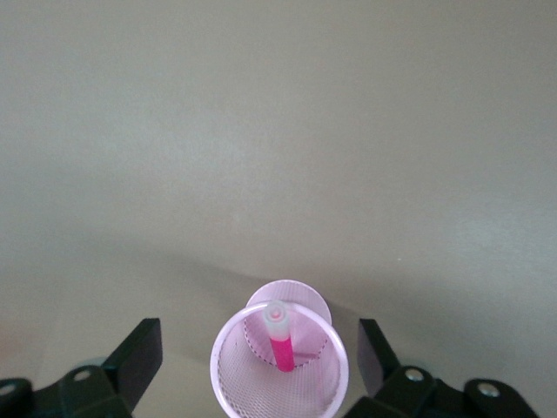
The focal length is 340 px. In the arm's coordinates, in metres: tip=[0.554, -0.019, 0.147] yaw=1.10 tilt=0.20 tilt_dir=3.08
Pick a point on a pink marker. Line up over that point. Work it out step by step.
Pink marker: at (280, 343)
Going straight down, the gripper lands at: (267, 324)
Gap right in the image ≈ 0.005 m
Gap up in the image ≈ -0.019 m
Image right, in the arm's axes = (cos(yaw), sin(yaw)) = (cos(1.10), sin(1.10)) = (0.454, 0.891)
Image up, in the arm's axes = (-sin(yaw), cos(yaw)) = (-0.891, 0.454)
Move = gap right × image right + gap up × image up = 0.005 × (0.454, 0.891) + (-0.019) × (-0.891, 0.454) = (0.019, -0.004) m
Target = tip + move = (0.554, -0.019) + (0.019, -0.004) = (0.573, -0.023) m
Distance to move = √(0.019² + (-0.004)²) = 0.019 m
Lined up before the move (within 0.02 m)? 0.019 < 0.02, so yes
